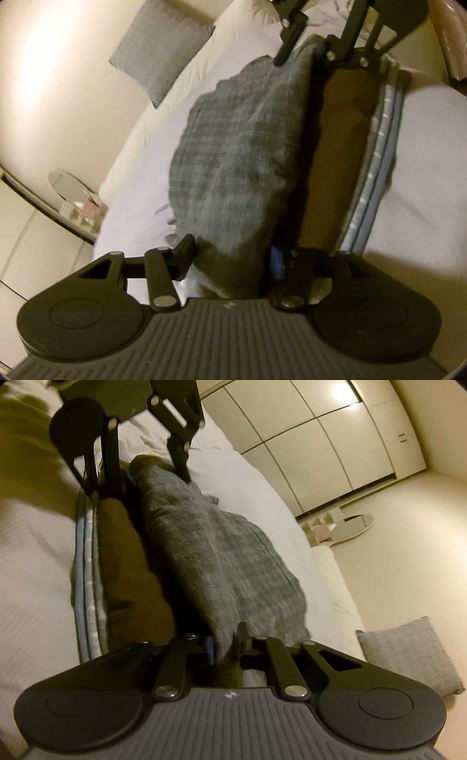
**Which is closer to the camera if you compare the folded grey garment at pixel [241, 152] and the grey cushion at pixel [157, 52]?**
The folded grey garment.

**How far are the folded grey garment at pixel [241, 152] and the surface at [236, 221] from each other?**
4.5 cm.

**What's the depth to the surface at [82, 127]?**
106.1 cm.

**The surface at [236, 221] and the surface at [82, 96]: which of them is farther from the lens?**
The surface at [82, 96].

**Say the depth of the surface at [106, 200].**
124.2 cm.

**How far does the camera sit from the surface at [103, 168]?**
126.9 cm.

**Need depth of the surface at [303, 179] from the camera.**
14.5 cm.

